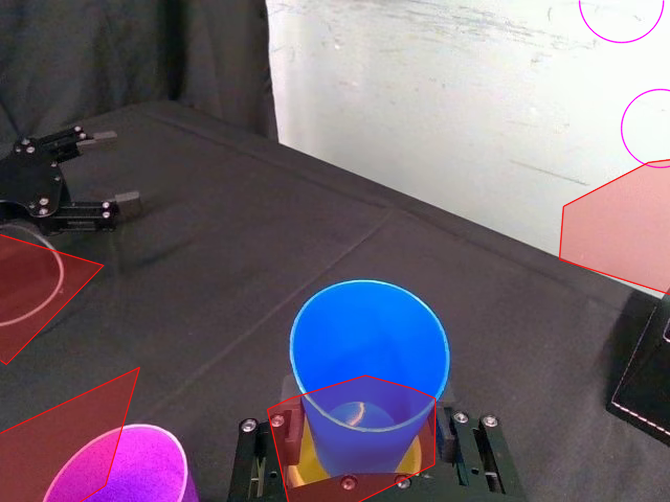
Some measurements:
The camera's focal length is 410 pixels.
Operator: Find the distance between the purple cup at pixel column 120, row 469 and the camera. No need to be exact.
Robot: About 22 cm.
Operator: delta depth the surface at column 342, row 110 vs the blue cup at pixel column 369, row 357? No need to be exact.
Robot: About 70 cm.
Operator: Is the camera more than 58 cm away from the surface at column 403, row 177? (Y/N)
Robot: Y.
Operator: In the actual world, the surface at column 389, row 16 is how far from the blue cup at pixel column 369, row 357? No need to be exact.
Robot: About 70 cm.
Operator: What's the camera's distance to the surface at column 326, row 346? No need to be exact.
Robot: About 18 cm.
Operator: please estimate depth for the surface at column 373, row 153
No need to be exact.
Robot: About 89 cm.
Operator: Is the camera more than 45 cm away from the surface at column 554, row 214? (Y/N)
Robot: Y.
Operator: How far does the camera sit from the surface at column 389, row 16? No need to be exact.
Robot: About 70 cm.
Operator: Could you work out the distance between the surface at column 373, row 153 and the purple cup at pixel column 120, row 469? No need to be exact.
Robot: About 77 cm.
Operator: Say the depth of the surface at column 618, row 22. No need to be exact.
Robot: About 50 cm.
